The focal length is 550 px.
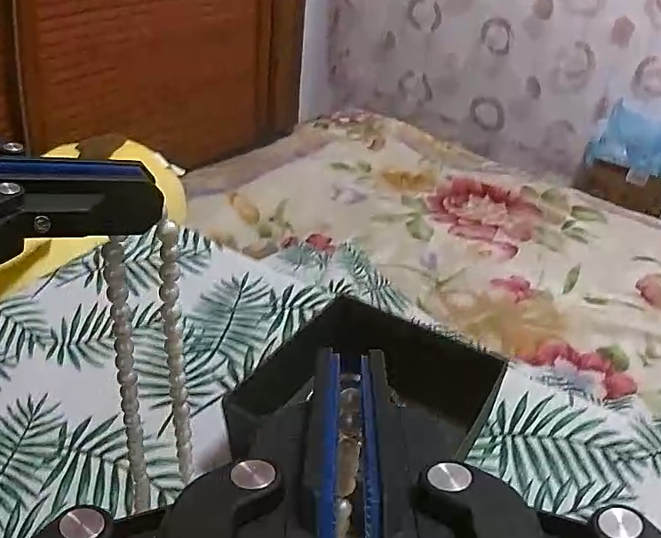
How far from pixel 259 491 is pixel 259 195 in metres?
1.07

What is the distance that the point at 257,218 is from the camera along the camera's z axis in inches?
42.13

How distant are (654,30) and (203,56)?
1.56 m

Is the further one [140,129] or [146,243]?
[140,129]

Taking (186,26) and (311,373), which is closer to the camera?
(311,373)

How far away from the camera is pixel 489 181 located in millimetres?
1352

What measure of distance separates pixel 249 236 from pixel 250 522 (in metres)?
0.97

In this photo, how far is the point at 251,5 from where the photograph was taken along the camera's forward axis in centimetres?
126.7

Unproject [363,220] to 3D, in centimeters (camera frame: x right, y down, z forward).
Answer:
(7.0, -10.0, 114.7)

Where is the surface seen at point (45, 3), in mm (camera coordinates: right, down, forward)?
(-512, -460, 793)

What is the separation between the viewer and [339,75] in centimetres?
236.3

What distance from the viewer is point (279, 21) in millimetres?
1388

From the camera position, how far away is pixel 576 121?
190.6cm

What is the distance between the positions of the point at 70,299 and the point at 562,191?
4.023 feet

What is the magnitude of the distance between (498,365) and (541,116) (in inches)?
75.07

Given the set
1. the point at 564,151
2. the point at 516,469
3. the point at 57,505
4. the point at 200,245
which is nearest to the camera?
the point at 57,505

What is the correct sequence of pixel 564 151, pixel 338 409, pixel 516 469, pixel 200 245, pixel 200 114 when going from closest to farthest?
pixel 338 409 < pixel 516 469 < pixel 200 245 < pixel 200 114 < pixel 564 151

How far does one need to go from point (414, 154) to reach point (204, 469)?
122.5 cm

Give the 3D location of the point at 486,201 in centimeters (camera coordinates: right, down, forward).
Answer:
(37.3, -15.9, 126.8)

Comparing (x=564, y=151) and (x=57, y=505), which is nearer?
(x=57, y=505)

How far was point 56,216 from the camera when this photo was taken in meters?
0.14

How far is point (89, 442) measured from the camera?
1.078ft

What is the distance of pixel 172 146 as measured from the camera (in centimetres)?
123.1
